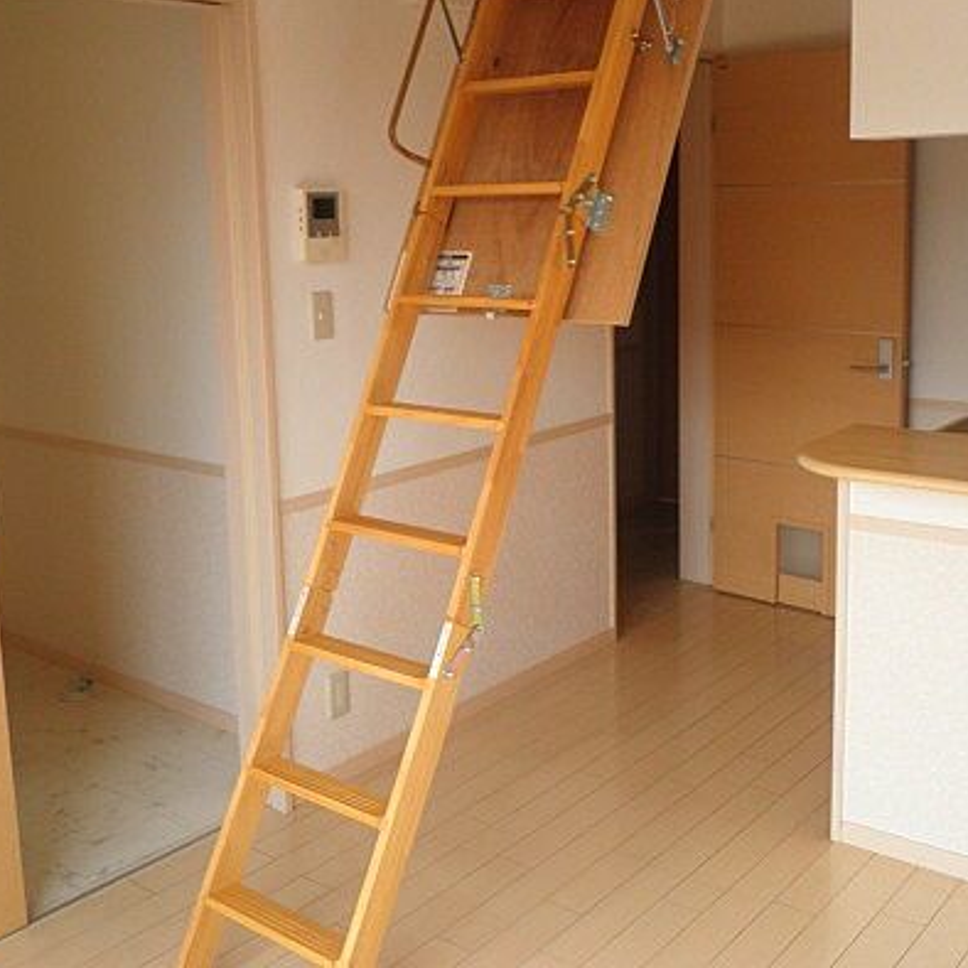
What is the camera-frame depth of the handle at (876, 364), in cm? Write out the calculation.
Edges: (849, 365), (903, 364)
Physical span parallel to the image plane ≈ 18.0 cm
Span in pixels = √((903 - 849)² + (365 - 364)²) = 54 px
Focal length ≈ 1180 px
Depth = focal length · physical span / span in pixels = 1180 · 18.0 / 54 = 393.3 cm
